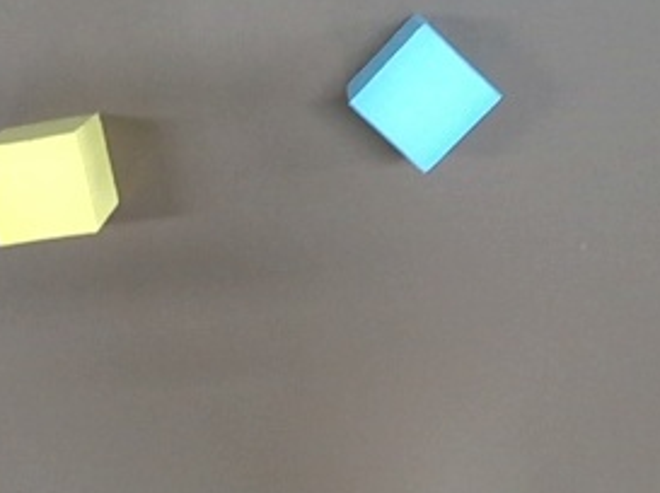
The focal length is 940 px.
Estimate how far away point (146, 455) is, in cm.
67.1
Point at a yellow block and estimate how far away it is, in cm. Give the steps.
Position in the image: (49, 182)
Edges: (36, 123), (56, 237)
Size in pixels = sqrt((56 - 36)^2 + (237 - 123)^2) = 116 px
Real size ≈ 6.8 cm
Depth = focal length * real size / size in pixels = 940 * 6.8 / 116 = 55.1 cm
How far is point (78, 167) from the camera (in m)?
0.537
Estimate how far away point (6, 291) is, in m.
0.632
